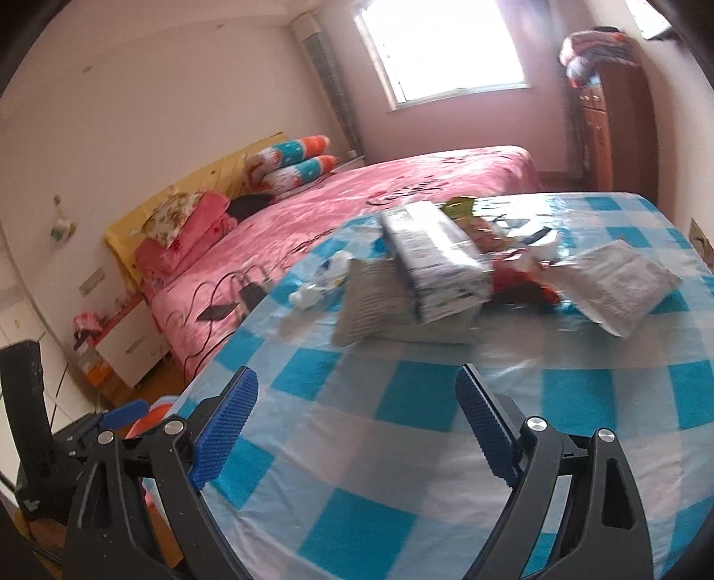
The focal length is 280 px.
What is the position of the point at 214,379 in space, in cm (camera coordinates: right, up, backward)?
(-16.3, -9.5, -26.9)

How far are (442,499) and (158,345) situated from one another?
6.334ft

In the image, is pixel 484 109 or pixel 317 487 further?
pixel 484 109

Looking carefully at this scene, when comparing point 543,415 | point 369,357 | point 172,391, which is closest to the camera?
point 543,415

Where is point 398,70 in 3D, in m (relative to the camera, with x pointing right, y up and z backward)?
(0.394, 2.287, -2.089)

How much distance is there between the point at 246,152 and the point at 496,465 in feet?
8.670

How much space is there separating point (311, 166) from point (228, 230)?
0.858 metres

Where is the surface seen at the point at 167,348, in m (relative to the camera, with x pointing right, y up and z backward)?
(-1.296, -0.359, -1.500)

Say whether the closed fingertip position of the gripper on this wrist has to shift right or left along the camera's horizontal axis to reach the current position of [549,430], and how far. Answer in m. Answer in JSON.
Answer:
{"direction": "right", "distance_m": 0.056}

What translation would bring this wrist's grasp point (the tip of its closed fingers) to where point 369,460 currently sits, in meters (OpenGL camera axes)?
(0.005, -0.069, -0.024)

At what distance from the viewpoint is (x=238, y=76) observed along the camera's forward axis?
1.855 m

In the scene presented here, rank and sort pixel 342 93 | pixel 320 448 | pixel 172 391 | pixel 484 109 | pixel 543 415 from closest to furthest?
pixel 543 415 < pixel 320 448 < pixel 172 391 < pixel 484 109 < pixel 342 93

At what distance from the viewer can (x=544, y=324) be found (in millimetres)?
184

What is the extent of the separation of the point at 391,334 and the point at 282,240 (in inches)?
34.54

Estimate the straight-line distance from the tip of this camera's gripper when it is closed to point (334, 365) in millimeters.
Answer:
115

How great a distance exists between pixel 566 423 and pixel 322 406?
17.7 centimetres

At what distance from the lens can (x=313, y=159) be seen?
204.4 centimetres

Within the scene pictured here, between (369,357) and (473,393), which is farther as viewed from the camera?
(369,357)

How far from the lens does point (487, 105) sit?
1.796m

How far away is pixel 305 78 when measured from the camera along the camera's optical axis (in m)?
2.377

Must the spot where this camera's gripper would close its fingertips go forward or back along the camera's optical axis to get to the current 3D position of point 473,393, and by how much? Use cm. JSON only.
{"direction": "back", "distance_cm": 3.7}

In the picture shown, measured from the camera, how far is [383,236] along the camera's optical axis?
0.854 feet

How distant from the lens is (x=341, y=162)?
2.649 m

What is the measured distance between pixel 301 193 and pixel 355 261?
5.945 feet

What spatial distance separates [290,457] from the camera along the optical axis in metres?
0.171

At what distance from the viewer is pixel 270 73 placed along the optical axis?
6.815ft

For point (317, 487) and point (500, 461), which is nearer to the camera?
point (500, 461)
